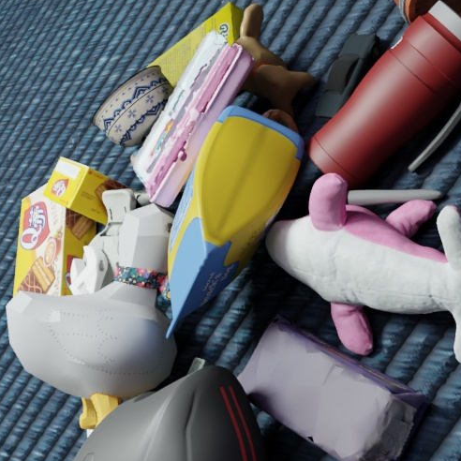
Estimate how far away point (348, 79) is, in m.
0.96
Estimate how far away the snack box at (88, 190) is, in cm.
117.2
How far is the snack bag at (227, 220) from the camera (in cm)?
89.4
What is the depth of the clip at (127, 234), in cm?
111.5
